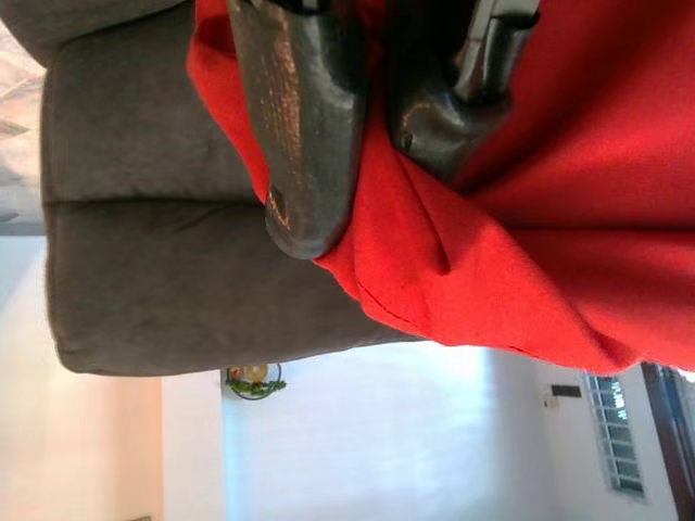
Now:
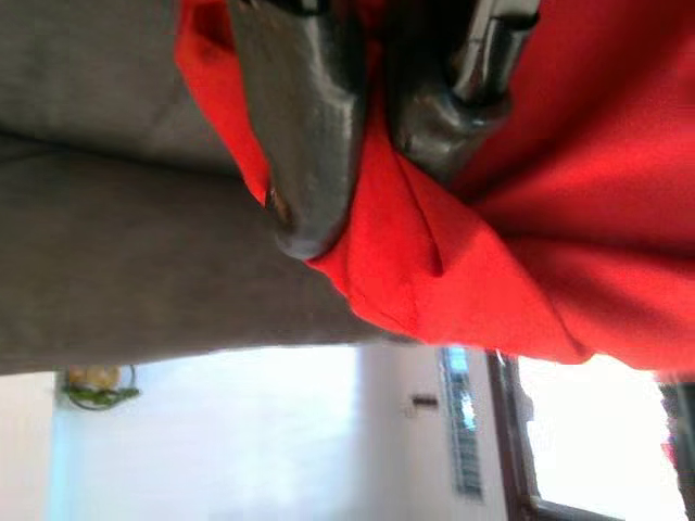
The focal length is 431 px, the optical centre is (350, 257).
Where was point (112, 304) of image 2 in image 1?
[273, 317]
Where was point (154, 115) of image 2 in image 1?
hidden
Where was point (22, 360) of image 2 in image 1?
[218, 362]
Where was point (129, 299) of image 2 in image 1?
[284, 312]
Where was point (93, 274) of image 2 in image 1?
[258, 296]
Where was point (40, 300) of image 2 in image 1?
[226, 318]
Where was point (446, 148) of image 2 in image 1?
on the gripper
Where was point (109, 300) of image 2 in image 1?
[270, 314]
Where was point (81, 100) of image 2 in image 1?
[238, 168]
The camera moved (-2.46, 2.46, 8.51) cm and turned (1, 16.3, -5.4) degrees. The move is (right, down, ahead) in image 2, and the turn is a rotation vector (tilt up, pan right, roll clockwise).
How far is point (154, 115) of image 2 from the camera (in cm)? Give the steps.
Match in image 1: hidden, so can't triangulate
Estimated depth ≈ 44.2 cm
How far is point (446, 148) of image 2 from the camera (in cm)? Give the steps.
Match in image 1: it moves with the camera, so can't triangulate
Estimated depth ≈ 5.8 cm
